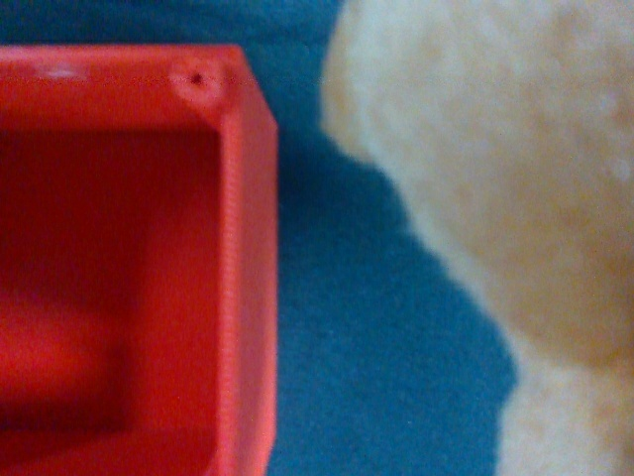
Prompt: Depth estimate for the surface at (317, 383), please. (Unit: m) Answer in a sentence.
Response: The surface at (317, 383) lies at roughly 0.193 m from the camera.

Prompt: Depth estimate for the surface at (162, 338), please. (Unit: m) Answer in a sentence.
Response: The surface at (162, 338) lies at roughly 0.193 m from the camera.

Prompt: Depth estimate for the surface at (251, 387), please. (Unit: m) Answer in a sentence.
Response: The surface at (251, 387) lies at roughly 0.136 m from the camera.

